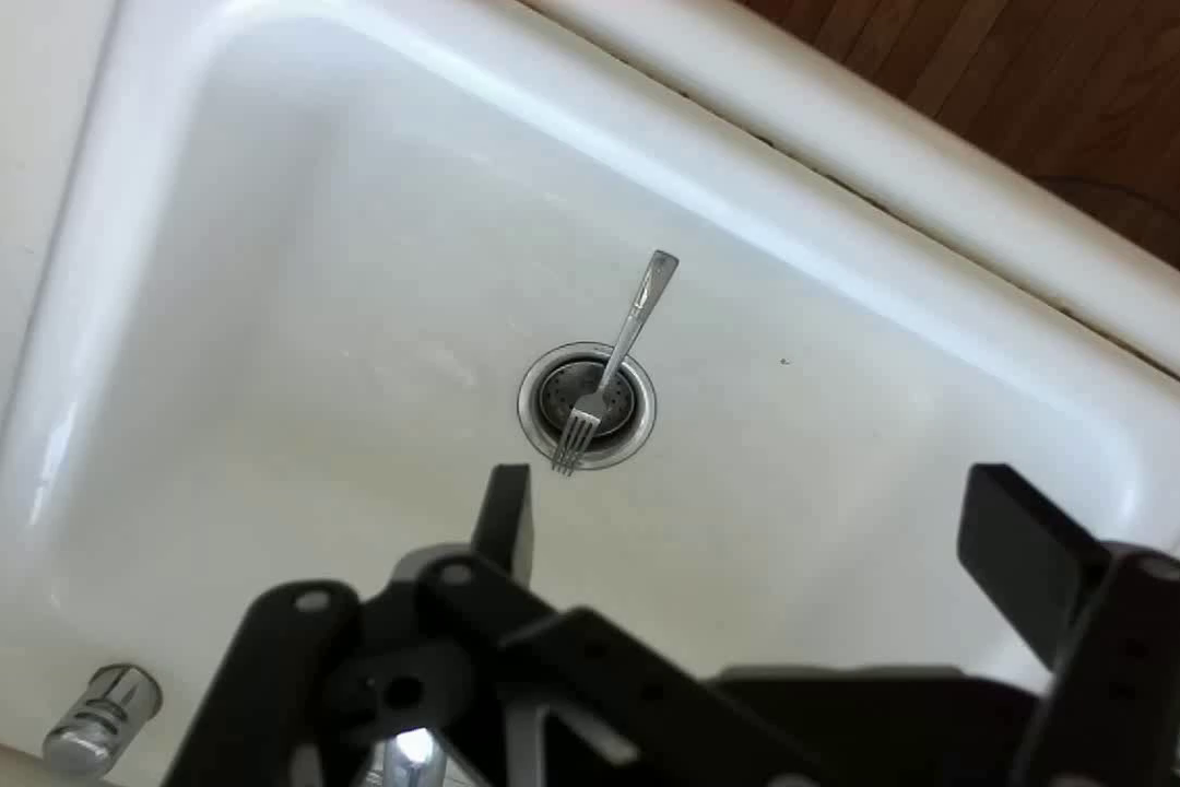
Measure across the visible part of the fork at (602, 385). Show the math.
Actual size ~ 20.8 cm
Edges: (558, 471), (670, 255)
Apparent size = sqrt((670 - 558)**2 + (471 - 255)**2) = 243 px
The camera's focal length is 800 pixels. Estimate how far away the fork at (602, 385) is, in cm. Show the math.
Distance = focal length * actual size / apparent size = 800 * 20.8 / 243 = 68.5 cm
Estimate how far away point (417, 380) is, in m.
0.649
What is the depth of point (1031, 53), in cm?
141.1
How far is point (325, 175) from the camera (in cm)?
57.5
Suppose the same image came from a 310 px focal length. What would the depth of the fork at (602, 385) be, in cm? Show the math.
Distance = focal length * actual size / apparent size = 310 * 20.8 / 243 = 26.5 cm
